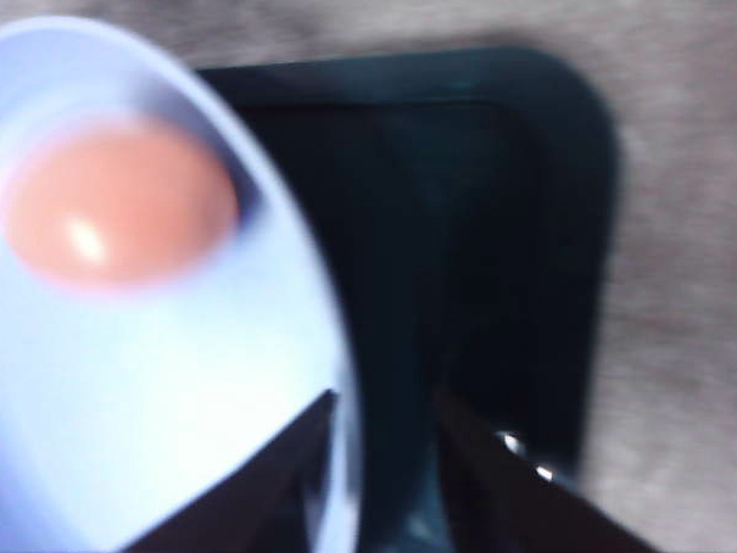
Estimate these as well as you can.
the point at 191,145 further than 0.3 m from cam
No.
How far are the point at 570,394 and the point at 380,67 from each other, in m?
0.080
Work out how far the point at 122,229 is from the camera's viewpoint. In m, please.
0.128
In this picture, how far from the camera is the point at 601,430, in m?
0.117
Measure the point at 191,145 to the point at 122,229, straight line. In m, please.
0.025
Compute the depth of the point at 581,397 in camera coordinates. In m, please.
0.113
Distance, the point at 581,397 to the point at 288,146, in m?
0.089
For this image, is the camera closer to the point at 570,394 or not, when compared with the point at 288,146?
Yes.
